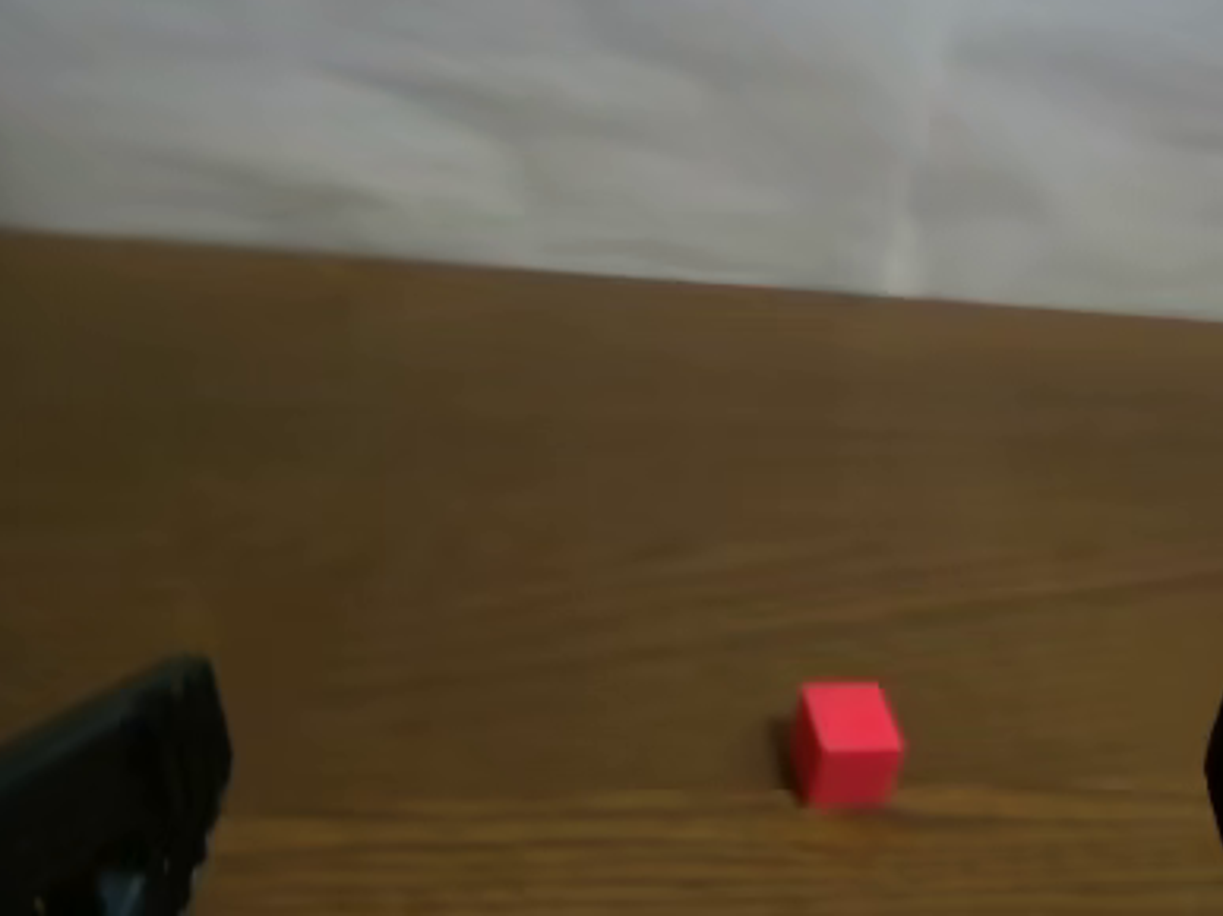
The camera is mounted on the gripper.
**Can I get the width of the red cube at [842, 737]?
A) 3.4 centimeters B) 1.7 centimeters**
A

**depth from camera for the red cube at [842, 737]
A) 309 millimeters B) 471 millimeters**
A

